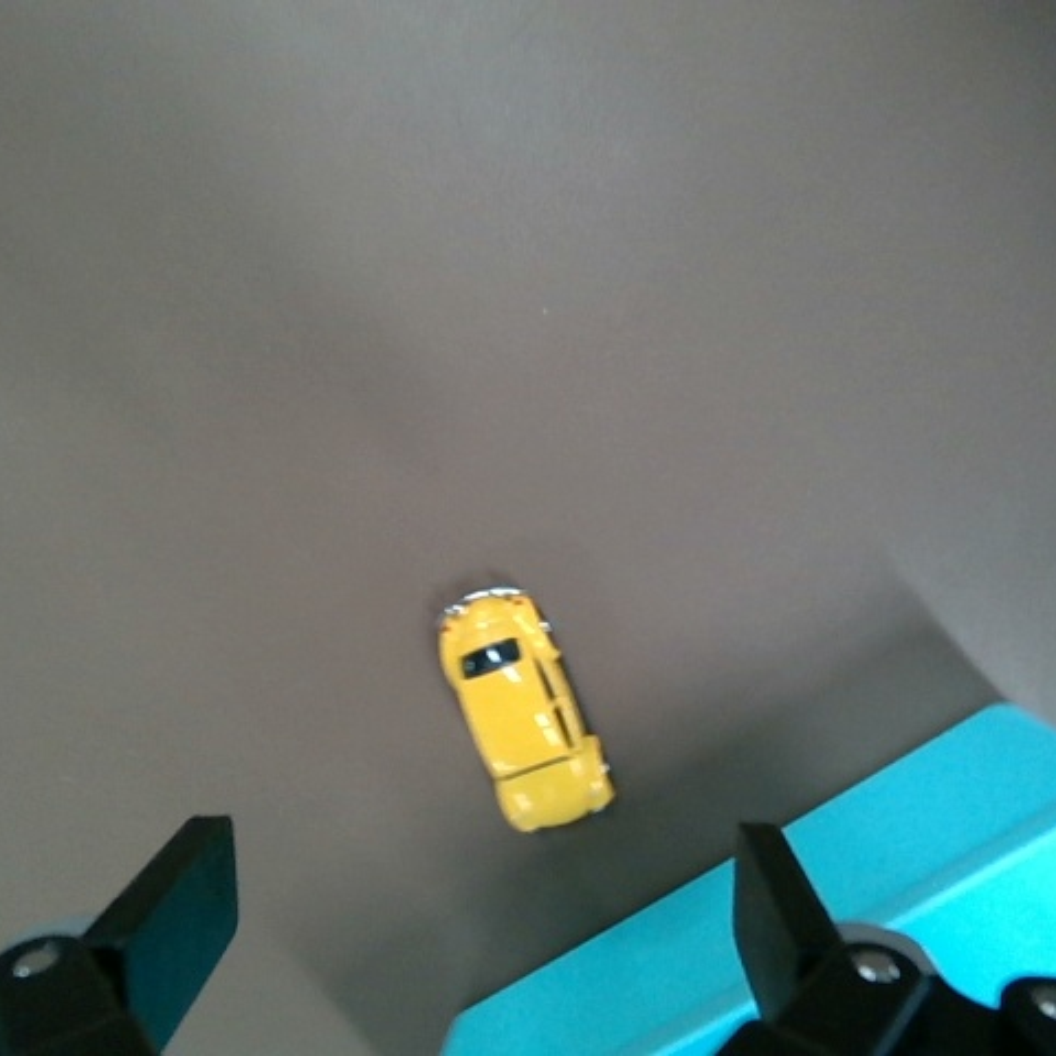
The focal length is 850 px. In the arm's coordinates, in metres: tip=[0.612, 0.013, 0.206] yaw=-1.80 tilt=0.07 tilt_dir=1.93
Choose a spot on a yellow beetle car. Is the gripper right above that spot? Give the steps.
Yellow beetle car: pixel (502, 661)
Spot straight below the gripper: (548, 593)
Gap right in the picture: about -0.019 m
Gap up in the picture: about -0.022 m
Picture right, in the arm's axes = (cos(yaw), sin(yaw)) = (cos(-1.80), sin(-1.80)) = (-0.227, -0.974)
Picture up, in the arm's axes = (-sin(yaw), cos(yaw)) = (0.974, -0.227)
Move = gap right * picture right + gap up * picture up = -0.019 * (-0.227, -0.974) + (-0.022) * (0.974, -0.227) = (-0.017, 0.024) m
Goal = tip + move = (0.612, 0.013) + (-0.017, 0.024) = (0.595, 0.037) m
Length of the move = sqrt((-0.017)^2 + 0.024^2) = 0.029 m
Lined up (within 0.02 m)? 0.029 >= 0.02, so no
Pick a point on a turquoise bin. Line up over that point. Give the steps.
Turquoise bin: pixel (999, 845)
Spot straight below the gripper: (548, 593)
Gap right in the picture: about 0.154 m
Gap up in the picture: about -0.065 m
Picture right, in the arm's axes = (cos(yaw), sin(yaw)) = (cos(-1.80), sin(-1.80)) = (-0.227, -0.974)
Picture up, in the arm's axes = (-sin(yaw), cos(yaw)) = (0.974, -0.227)
Move = gap right * picture right + gap up * picture up = 0.154 * (-0.227, -0.974) + (-0.065) * (0.974, -0.227) = (-0.098, -0.135) m
Goal = tip + move = (0.612, 0.013) + (-0.098, -0.135) = (0.514, -0.122) m
Length of the move = sqrt((-0.098)^2 + (-0.135)^2) = 0.167 m
Lined up to begin with (within 0.02 m)? 0.167 >= 0.02, so no
